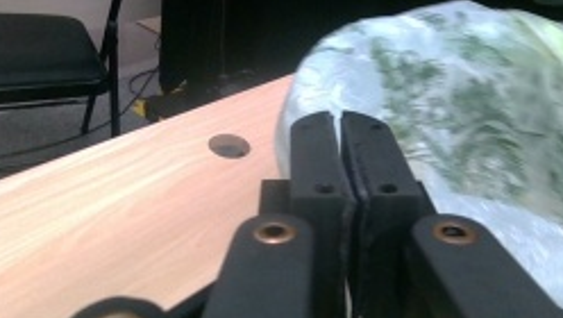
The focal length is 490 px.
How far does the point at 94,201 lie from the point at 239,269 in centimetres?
43.9

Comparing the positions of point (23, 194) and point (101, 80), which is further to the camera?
point (101, 80)

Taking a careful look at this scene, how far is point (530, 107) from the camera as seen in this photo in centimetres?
19.1

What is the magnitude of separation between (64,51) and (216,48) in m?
0.634

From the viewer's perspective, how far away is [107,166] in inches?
20.15

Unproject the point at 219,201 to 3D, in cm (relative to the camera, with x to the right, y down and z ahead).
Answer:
(-6.2, 4.1, 50.1)

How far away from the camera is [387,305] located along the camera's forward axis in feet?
0.278

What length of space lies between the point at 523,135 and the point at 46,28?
133.8 cm

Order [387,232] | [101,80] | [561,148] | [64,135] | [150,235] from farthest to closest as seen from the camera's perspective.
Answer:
[64,135]
[101,80]
[150,235]
[561,148]
[387,232]

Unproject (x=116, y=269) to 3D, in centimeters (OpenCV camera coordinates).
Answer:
(-13.4, 8.9, 41.0)

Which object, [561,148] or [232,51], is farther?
[232,51]

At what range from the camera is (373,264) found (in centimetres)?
8.3

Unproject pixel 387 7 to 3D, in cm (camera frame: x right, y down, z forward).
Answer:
(30.5, -43.6, 138.9)

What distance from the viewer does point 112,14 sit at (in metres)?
1.146

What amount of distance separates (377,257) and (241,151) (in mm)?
502

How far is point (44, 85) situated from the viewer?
111.0 cm

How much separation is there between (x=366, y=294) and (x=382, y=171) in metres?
0.021

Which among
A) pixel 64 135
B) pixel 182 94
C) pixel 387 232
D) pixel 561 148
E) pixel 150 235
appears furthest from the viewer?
pixel 182 94

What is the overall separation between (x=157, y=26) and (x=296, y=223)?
220.2cm

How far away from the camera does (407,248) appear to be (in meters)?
0.076

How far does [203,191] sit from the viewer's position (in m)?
0.509

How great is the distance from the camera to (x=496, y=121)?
0.634ft

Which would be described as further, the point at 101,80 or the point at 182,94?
the point at 182,94
